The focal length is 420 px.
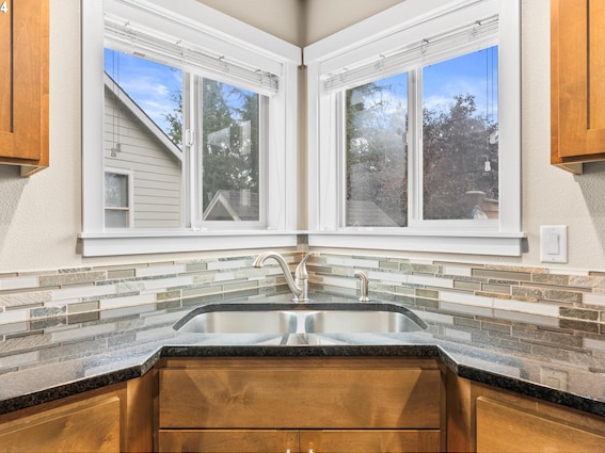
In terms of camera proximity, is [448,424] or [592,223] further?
[592,223]

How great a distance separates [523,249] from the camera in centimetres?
146

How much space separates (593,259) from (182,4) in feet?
5.94

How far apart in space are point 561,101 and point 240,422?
121 centimetres

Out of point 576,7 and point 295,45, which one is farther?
point 295,45

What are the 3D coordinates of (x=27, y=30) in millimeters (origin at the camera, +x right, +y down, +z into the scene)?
(-741, -528, 1117)

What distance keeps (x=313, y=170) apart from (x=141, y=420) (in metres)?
1.49

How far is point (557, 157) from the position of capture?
1.16 metres

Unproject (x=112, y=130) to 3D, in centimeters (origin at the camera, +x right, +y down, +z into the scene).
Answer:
(-76, -38, 166)

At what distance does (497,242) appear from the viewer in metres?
1.51

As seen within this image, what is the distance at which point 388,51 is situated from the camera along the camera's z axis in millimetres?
1897

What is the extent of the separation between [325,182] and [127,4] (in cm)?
119

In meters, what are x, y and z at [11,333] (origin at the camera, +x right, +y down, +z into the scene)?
(-0.85, 0.31, 1.21)

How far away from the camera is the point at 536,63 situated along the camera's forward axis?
143cm

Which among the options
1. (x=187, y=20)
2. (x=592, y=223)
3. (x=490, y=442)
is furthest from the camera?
(x=187, y=20)

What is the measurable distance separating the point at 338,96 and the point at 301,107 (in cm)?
21

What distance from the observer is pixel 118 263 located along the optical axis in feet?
5.12

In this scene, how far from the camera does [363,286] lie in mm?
1721

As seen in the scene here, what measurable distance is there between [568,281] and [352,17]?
1.51 metres

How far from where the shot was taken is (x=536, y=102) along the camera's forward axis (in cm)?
143

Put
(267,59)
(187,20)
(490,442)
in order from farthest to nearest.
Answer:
(267,59)
(187,20)
(490,442)

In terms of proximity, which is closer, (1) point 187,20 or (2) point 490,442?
(2) point 490,442

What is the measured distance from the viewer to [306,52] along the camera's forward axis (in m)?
2.22
